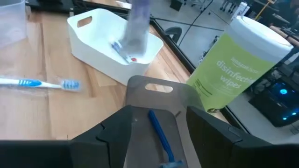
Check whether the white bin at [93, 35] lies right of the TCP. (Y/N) N
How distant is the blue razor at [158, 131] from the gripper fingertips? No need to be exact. 19 cm
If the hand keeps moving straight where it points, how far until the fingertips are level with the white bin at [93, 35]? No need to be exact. 34 cm
